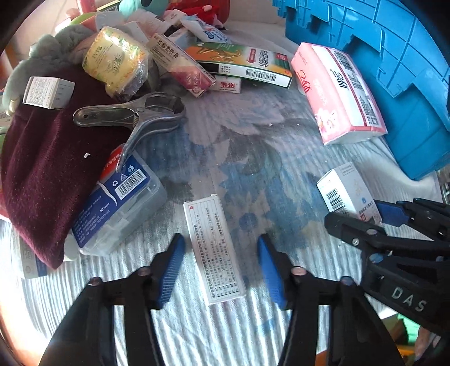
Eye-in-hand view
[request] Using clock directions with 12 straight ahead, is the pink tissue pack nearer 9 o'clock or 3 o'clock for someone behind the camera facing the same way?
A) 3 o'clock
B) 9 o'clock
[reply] A
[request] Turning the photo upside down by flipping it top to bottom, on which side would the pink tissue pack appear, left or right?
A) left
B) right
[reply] B
